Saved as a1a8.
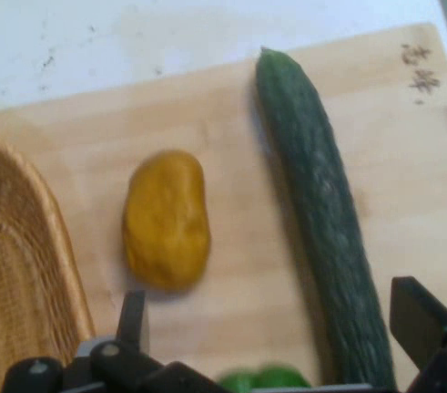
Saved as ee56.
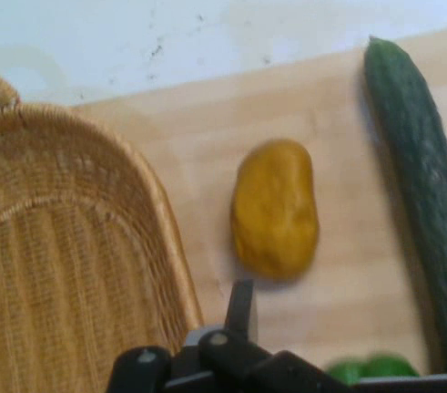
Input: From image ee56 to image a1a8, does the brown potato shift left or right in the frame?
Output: Left
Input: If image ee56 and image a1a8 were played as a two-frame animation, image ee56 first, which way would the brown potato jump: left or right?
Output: Left
